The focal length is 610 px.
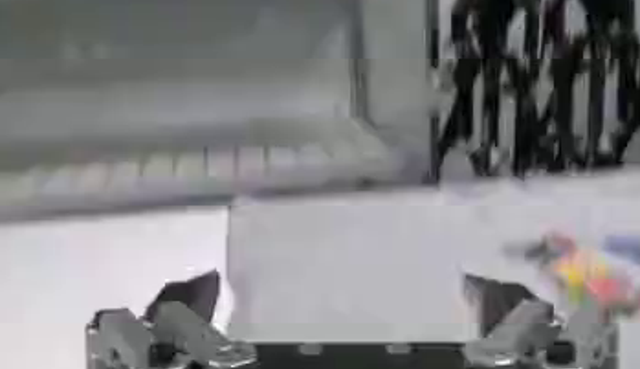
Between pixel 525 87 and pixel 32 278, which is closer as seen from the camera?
pixel 32 278

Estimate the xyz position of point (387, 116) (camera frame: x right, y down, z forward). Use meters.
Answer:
(0.134, -0.136, 1.202)

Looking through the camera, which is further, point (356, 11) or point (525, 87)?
point (356, 11)

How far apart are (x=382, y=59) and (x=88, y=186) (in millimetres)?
601

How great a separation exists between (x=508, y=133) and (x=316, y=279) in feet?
2.641

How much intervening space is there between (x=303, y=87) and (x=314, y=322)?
1006 mm

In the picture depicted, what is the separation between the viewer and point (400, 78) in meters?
1.108

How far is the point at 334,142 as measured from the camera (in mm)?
1237

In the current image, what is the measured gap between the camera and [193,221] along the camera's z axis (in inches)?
26.68

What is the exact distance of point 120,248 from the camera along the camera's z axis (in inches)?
24.25

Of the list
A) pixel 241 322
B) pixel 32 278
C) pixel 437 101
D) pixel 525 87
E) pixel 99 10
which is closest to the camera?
pixel 241 322

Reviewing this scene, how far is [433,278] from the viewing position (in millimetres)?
529

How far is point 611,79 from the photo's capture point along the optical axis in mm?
1405

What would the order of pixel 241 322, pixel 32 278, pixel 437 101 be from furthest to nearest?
pixel 437 101, pixel 32 278, pixel 241 322

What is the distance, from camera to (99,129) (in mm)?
1355

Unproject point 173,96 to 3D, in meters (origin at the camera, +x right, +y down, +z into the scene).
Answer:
(-0.337, -0.202, 1.368)

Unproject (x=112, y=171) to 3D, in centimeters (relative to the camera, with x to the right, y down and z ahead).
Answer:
(-38.5, -2.5, 111.3)

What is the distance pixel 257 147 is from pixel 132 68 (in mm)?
366

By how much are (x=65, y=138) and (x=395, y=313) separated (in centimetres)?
108.0

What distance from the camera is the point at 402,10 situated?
1054mm

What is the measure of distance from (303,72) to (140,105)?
15.07 inches

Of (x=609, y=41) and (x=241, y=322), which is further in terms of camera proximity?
(x=609, y=41)

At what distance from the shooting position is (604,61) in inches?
50.85
